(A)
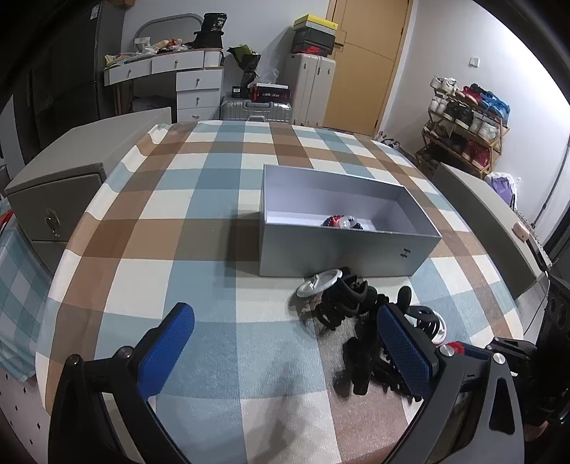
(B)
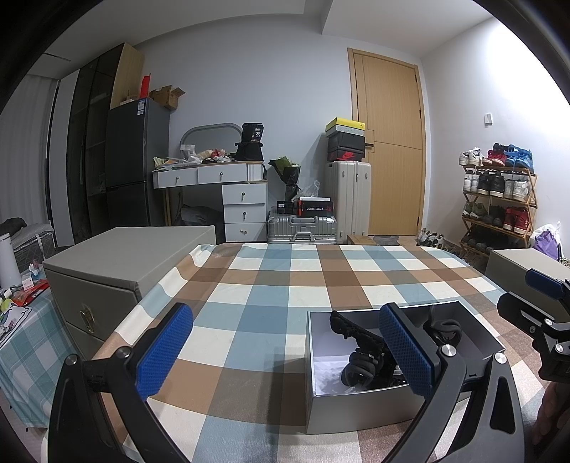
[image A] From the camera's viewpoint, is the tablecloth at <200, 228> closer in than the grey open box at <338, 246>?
no

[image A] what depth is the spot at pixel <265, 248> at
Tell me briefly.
About 17.5 cm.

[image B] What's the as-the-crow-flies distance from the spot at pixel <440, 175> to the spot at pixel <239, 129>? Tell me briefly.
Roughly 211.5 cm.

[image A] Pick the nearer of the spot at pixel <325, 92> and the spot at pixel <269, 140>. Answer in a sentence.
The spot at pixel <269, 140> is closer.

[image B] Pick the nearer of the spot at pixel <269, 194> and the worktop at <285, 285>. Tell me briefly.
the worktop at <285, 285>

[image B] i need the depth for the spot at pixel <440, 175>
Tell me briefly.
Roughly 184.9 cm from the viewpoint.

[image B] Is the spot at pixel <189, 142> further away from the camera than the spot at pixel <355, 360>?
yes

